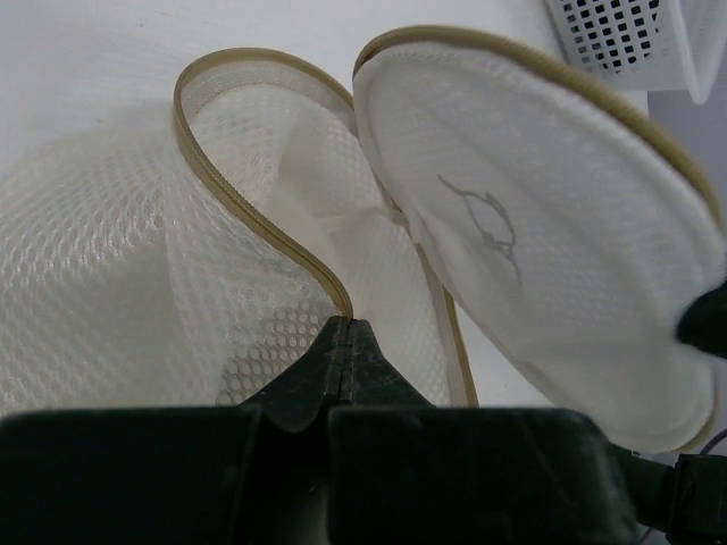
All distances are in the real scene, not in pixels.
The distance from the spot at (x=274, y=142) to the spot at (x=458, y=124) is 11.9 centimeters.
The distance separating the spot at (x=31, y=336) and the spot at (x=366, y=268) is roughly 14.9 centimeters.
The camera is separated from the spot at (x=619, y=134) by 8.4 centimeters.
The estimated distance from the spot at (x=619, y=134) to the spot at (x=423, y=443) is 7.8 centimeters.
The range from the camera to the spot at (x=458, y=124) is 11.8 centimeters.
Between the spot at (x=274, y=142) and the spot at (x=31, y=336), the nearer to the camera turns out to be the spot at (x=31, y=336).
Weighing the spot at (x=366, y=268) against the spot at (x=423, y=443) for camera distance, the nearer is the spot at (x=423, y=443).
The camera is separated from the spot at (x=130, y=173) by 17.5 centimeters.
